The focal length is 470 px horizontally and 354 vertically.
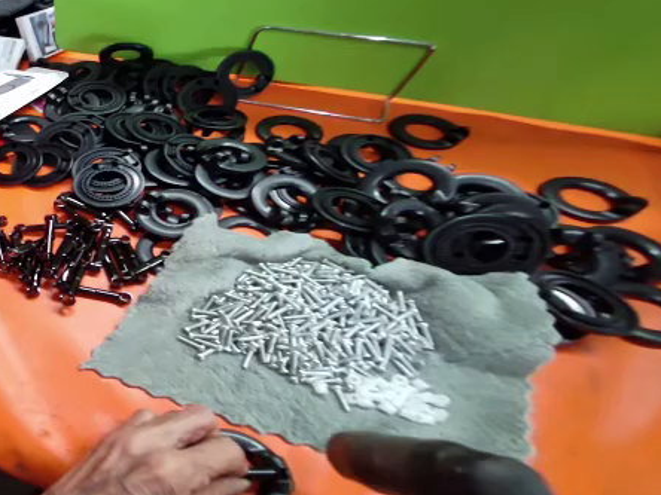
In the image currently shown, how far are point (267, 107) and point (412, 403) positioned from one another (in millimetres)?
358

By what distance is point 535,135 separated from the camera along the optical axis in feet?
1.94

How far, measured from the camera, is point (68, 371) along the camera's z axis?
0.27 metres

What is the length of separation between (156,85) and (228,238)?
248 millimetres

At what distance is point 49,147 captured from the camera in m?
0.36

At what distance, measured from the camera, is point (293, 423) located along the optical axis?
32.2 cm

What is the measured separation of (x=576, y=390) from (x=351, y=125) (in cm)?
31.2

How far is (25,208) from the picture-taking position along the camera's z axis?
0.35 meters

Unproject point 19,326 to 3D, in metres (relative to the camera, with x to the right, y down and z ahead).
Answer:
(-0.181, 0.076, 0.275)

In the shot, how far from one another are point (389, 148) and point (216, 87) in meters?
0.17

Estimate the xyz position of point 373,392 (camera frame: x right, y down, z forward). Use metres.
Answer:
(0.022, 0.115, 0.353)

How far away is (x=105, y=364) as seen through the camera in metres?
0.29

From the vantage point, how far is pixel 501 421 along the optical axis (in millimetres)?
378

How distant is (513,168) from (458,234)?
0.15m

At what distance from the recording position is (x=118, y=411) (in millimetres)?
278

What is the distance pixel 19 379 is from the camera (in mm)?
256

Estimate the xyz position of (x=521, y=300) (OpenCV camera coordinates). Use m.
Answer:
(0.100, 0.043, 0.416)
